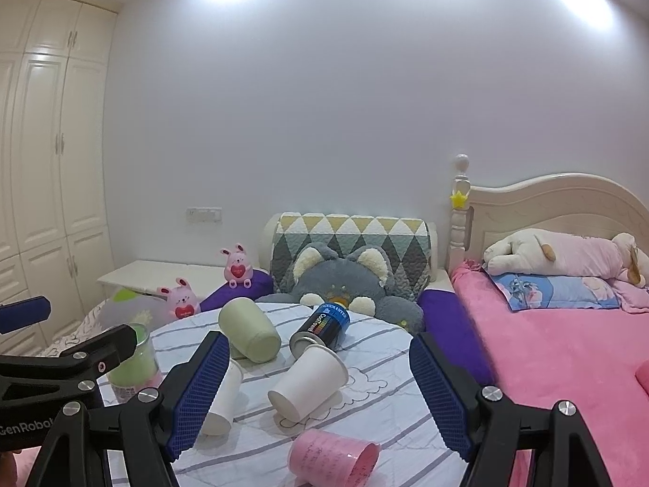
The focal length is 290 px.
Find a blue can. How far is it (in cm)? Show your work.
Position in the image: (324, 328)
Endpoints: (307, 321), (336, 348)
Apparent size = sqrt((336 - 307)**2 + (348 - 321)**2) = 40 px
Physical size ~ 6.2 cm
Depth = focal length * physical size / apparent size = 290 * 6.2 / 40 = 45.0 cm
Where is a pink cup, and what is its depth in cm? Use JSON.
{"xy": [337, 465], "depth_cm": 20.7}
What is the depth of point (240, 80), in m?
1.231
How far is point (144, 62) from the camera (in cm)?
130.5
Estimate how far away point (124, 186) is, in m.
1.604
